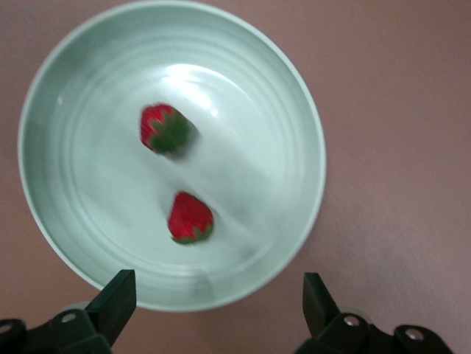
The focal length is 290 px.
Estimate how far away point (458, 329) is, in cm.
21.4
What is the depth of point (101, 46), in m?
0.181
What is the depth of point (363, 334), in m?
0.097
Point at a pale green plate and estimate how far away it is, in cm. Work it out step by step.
Pixel: (295, 110)
Endpoints: (18, 155), (325, 155)
Size in pixels = 325 - 18 = 307 px
Actual size: about 19.7 cm
Distance from the camera = focal length * actual size / size in pixels = 290 * 19.7 / 307 = 18.6 cm
